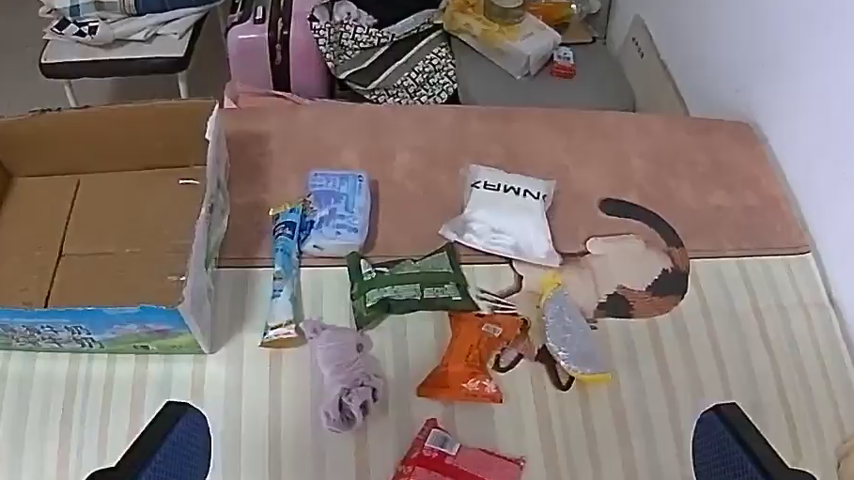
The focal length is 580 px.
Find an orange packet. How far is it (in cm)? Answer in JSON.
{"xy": [463, 376], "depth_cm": 56.4}
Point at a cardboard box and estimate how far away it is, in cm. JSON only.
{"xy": [77, 232], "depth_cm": 58.3}
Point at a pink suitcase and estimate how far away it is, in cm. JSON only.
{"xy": [270, 45], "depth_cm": 112.8}
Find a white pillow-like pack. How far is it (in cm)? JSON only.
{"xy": [504, 219], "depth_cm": 63.1}
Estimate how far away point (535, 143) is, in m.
0.751
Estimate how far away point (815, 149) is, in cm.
71.2
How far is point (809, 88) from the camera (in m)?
0.709
